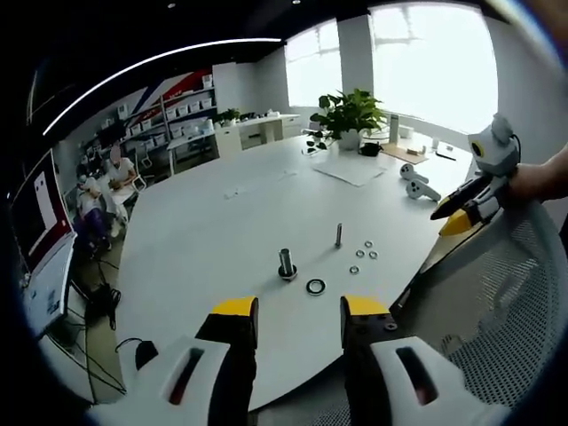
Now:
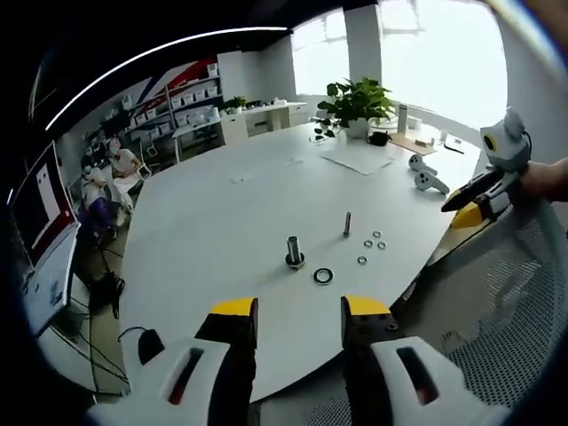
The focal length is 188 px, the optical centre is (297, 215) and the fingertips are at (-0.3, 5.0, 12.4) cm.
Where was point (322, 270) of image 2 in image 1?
[314, 281]
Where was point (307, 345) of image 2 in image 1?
[303, 353]
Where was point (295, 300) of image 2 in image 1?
[289, 310]
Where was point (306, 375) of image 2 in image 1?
[306, 381]
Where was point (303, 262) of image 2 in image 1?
[295, 273]
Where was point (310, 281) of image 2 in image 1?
[303, 292]
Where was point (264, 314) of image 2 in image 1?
[262, 322]
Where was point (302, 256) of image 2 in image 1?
[294, 267]
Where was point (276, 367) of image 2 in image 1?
[276, 375]
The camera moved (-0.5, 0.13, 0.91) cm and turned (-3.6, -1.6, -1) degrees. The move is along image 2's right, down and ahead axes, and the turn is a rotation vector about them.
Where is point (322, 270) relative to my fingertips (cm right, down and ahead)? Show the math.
Same point in image 1: (314, 281)
Lens distortion: small
Without the rotation = (314, 281) rotated by (3.6, 1.6, 1) degrees = (318, 268)
Disparity in x = 318 - 322 = -4 px, too small to triangulate
Depth by eye ≈ 33.4 cm
Right of the camera ≈ 4.6 cm
Down from the camera ≈ 10.2 cm
From the fingertips = (right, down, depth) - fingertips = (4.6, 10.2, 33.4) - (-0.3, 5.0, 12.4) = (4.9, 5.2, 21.0) cm
Is that point where the fingertips would close? no
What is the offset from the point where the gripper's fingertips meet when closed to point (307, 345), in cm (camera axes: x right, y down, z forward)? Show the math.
Same point in image 1: (303, 353)
Lens distortion: too large to triangulate
Depth by eye ≈ 22.9 cm
Right of the camera ≈ 1.5 cm
Down from the camera ≈ 19.2 cm
From the fingertips = (right, down, depth) - fingertips = (1.5, 19.2, 22.9) - (-0.3, 5.0, 12.4) = (1.8, 14.2, 10.5) cm
Is that point where the fingertips would close? no
